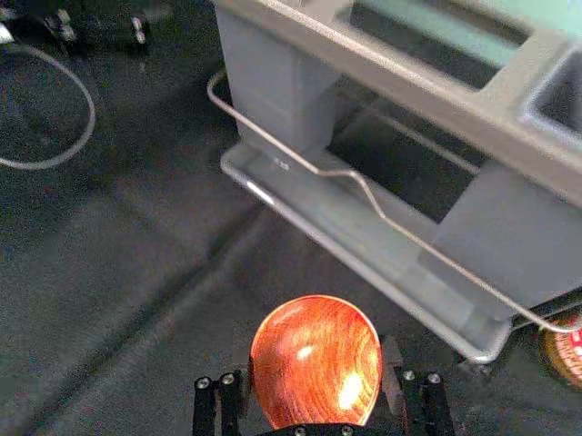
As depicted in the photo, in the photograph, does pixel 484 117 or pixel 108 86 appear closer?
pixel 484 117

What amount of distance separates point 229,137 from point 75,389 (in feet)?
0.721

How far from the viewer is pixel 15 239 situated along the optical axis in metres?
0.271

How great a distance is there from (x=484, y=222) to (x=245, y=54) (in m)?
0.146

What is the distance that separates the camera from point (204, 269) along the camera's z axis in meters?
0.261

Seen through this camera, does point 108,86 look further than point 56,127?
Yes

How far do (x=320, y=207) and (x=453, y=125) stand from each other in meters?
0.159

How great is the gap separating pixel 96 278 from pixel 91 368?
6.1 centimetres

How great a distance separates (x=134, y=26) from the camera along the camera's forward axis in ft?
0.753

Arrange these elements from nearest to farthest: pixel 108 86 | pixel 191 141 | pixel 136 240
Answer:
pixel 136 240 < pixel 191 141 < pixel 108 86

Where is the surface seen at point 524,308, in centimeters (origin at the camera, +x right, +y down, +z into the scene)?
(11.5, 4.4, 17.5)

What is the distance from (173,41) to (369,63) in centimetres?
32.0

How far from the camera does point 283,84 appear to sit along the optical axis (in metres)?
0.187

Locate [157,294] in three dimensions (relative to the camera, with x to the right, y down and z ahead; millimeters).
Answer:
(-93, 54, 251)

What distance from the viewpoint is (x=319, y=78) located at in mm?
192

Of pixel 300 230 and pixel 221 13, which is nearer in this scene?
pixel 221 13

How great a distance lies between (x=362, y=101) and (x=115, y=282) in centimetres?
26.2

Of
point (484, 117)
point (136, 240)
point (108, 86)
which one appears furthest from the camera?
point (108, 86)

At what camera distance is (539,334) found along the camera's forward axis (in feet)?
0.772

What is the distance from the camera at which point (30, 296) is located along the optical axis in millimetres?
250

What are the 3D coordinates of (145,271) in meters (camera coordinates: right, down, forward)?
(-0.106, 0.038, 0.260)

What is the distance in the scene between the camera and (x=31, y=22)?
22.5cm

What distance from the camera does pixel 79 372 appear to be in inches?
8.94
